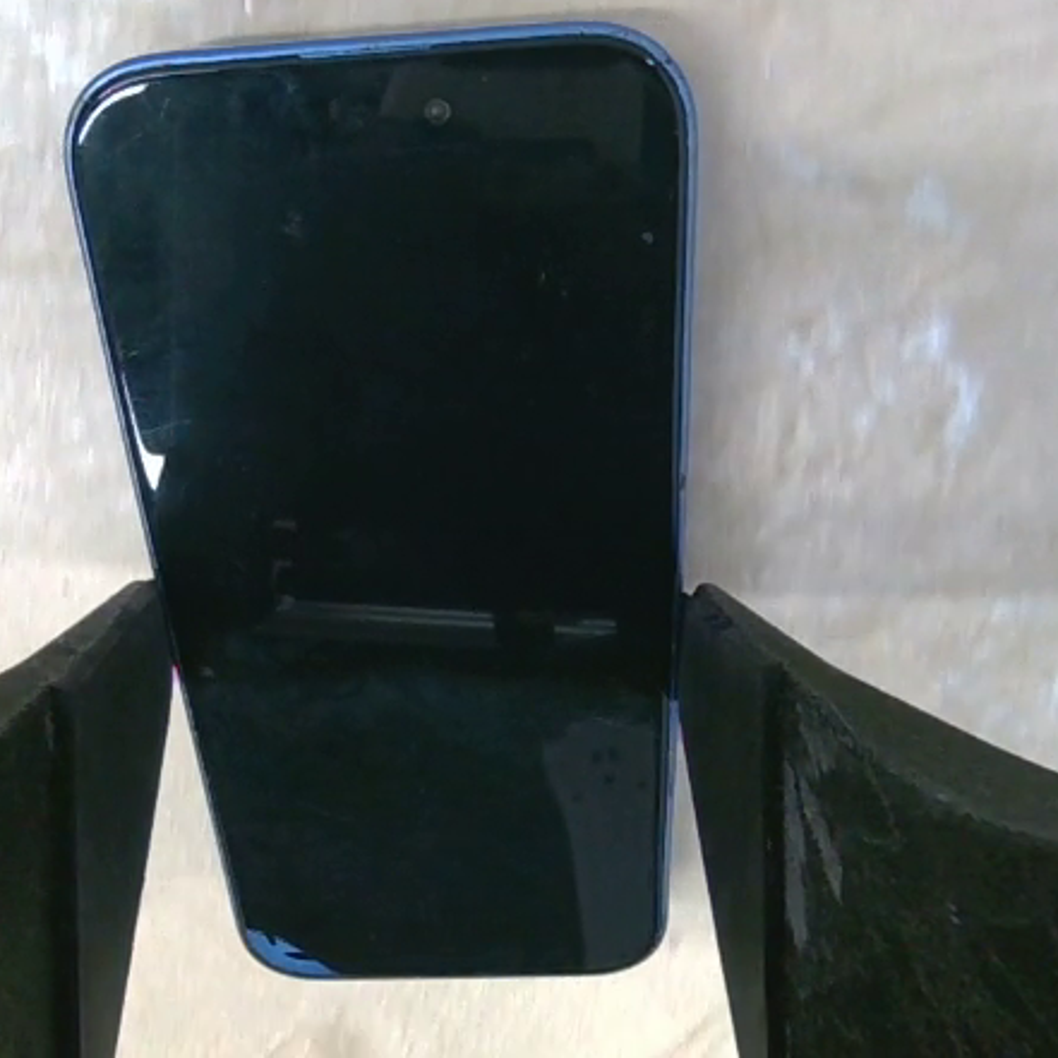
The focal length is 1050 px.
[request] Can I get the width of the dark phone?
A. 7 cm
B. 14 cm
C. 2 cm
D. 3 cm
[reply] A.
